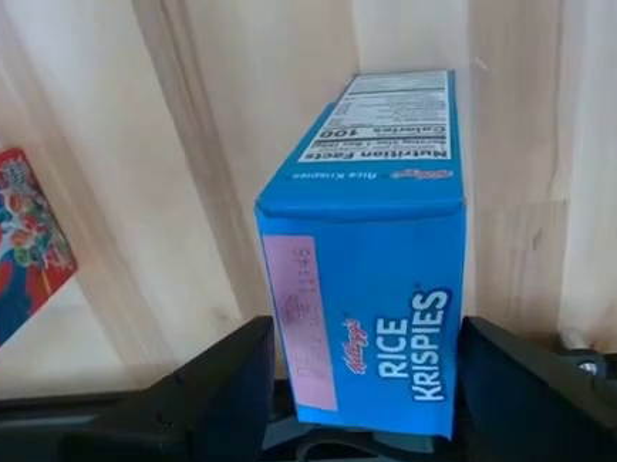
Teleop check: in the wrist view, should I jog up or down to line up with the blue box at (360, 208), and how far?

Target offset 3.5 cm up.

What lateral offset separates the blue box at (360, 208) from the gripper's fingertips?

That's 0.5 cm left.

